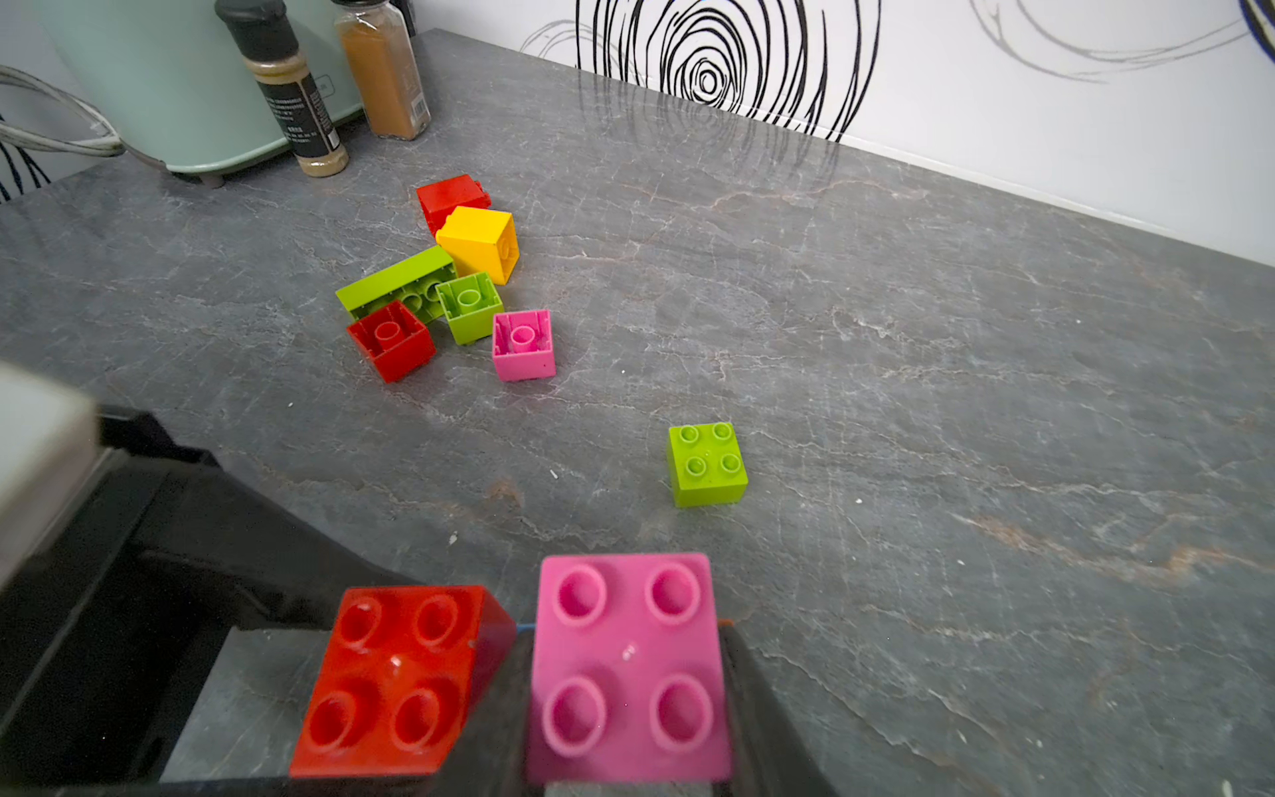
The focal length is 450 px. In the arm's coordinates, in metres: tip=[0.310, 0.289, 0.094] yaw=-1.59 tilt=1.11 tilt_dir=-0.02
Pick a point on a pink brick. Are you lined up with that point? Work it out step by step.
Pink brick: pixel (626, 662)
Spot straight below the gripper: (627, 651)
Offset right in the image ≈ -0.001 m
Offset up in the image ≈ -0.005 m
Image right, in the arm's axes = (cos(yaw), sin(yaw)) = (cos(-1.59), sin(-1.59)) = (-0.019, -1.000)
Image up, in the arm's axes = (-sin(yaw), cos(yaw)) = (1.000, -0.019)
Move = offset right × image right + offset up × image up = -0.001 × (-0.019, -1.000) + (-0.005) × (1.000, -0.019) = (-0.005, 0.001) m
Target = tip + move = (0.310, 0.289) + (-0.005, 0.001) = (0.305, 0.290) m
Distance to move = √((-0.005)² + 0.001²) = 0.005 m
Lined up (within 0.02 m)? 0.005 < 0.02, so yes
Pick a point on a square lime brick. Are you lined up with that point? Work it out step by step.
Square lime brick: pixel (706, 463)
Spot straight below the gripper: (627, 651)
Offset right in the image ≈ 0.036 m
Offset up in the image ≈ 0.086 m
Image right, in the arm's axes = (cos(yaw), sin(yaw)) = (cos(-1.59), sin(-1.59)) = (-0.019, -1.000)
Image up, in the arm's axes = (-sin(yaw), cos(yaw)) = (1.000, -0.019)
Move = offset right × image right + offset up × image up = 0.036 × (-0.019, -1.000) + 0.086 × (1.000, -0.019) = (0.085, -0.038) m
Target = tip + move = (0.310, 0.289) + (0.085, -0.038) = (0.395, 0.251) m
Distance to move = √(0.085² + (-0.038)²) = 0.093 m
Lined up (within 0.02 m)? 0.093 ≥ 0.02, so no
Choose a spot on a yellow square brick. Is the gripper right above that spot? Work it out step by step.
Yellow square brick: pixel (475, 236)
Spot straight below the gripper: (627, 651)
Offset right in the image ≈ -0.097 m
Offset up in the image ≈ 0.228 m
Image right, in the arm's axes = (cos(yaw), sin(yaw)) = (cos(-1.59), sin(-1.59)) = (-0.019, -1.000)
Image up, in the arm's axes = (-sin(yaw), cos(yaw)) = (1.000, -0.019)
Move = offset right × image right + offset up × image up = -0.097 × (-0.019, -1.000) + 0.228 × (1.000, -0.019) = (0.230, 0.093) m
Target = tip + move = (0.310, 0.289) + (0.230, 0.093) = (0.540, 0.382) m
Distance to move = √(0.230² + 0.093²) = 0.248 m
Lined up (within 0.02 m)? 0.248 ≥ 0.02, so no
